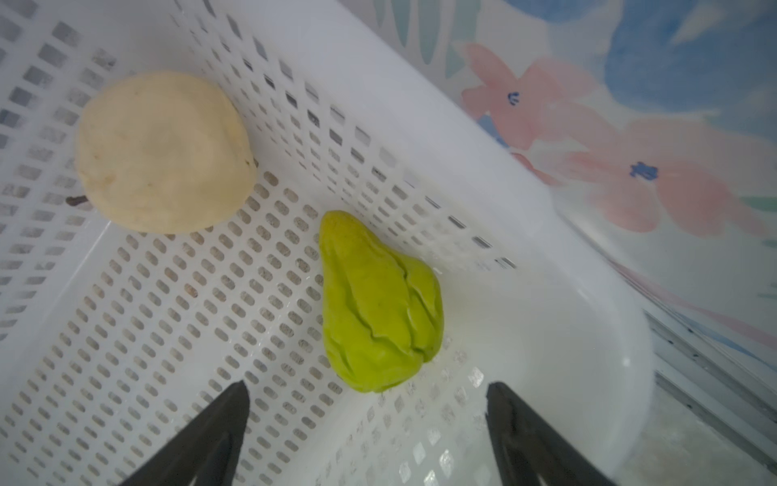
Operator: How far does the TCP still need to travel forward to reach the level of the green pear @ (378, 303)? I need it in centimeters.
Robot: ~3.8 centimeters
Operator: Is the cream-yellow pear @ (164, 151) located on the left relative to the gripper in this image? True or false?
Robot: True
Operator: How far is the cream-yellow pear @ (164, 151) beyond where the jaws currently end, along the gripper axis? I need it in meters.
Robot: ~0.059 meters
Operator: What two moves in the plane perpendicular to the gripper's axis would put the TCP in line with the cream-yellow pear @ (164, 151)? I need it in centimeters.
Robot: Left 9.1 centimeters; up 6.8 centimeters
